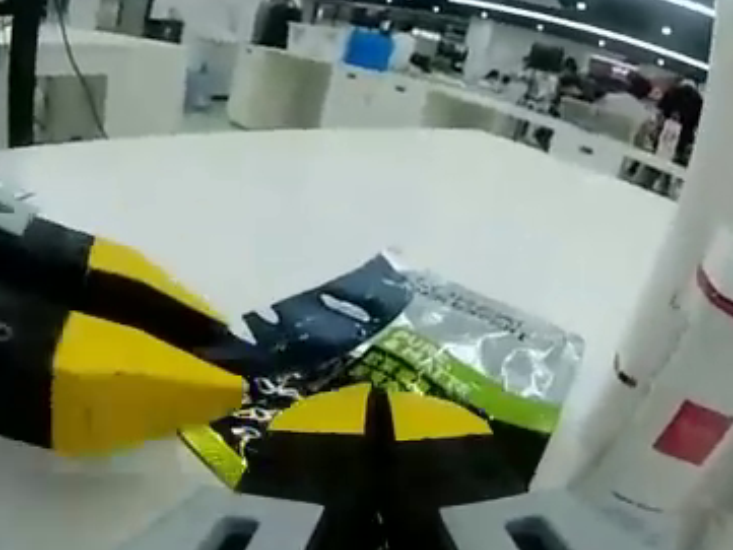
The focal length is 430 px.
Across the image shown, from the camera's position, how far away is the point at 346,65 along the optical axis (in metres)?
2.564

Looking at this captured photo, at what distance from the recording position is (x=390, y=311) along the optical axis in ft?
0.643

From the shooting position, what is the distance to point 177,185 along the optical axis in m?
0.273

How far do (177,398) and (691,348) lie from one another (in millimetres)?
106

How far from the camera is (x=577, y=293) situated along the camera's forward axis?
0.281m

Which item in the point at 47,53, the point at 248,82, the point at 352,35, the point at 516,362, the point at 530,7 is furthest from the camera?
the point at 530,7

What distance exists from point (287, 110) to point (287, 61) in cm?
37.4

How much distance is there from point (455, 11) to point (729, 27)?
16.100 feet

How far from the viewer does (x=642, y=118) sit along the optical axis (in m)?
2.176

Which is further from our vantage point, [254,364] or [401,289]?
[401,289]

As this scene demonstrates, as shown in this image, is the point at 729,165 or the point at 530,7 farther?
the point at 530,7

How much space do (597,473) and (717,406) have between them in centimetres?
3.5

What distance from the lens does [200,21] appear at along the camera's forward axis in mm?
3408

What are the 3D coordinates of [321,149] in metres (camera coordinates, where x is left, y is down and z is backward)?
(0.050, -0.137, -0.454)

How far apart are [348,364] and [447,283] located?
92 mm

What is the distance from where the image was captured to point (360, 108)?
8.412ft

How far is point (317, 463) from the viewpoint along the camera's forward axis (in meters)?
0.084

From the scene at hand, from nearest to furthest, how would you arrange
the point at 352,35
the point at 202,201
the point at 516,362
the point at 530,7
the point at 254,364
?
the point at 254,364, the point at 516,362, the point at 202,201, the point at 352,35, the point at 530,7

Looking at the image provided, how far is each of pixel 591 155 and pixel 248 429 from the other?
2.285 m

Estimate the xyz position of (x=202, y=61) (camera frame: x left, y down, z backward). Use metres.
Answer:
(1.583, -1.949, -3.476)

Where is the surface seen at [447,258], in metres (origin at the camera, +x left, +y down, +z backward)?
(-0.053, -0.010, -0.279)

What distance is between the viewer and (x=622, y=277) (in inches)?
12.75

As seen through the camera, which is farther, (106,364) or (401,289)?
(401,289)
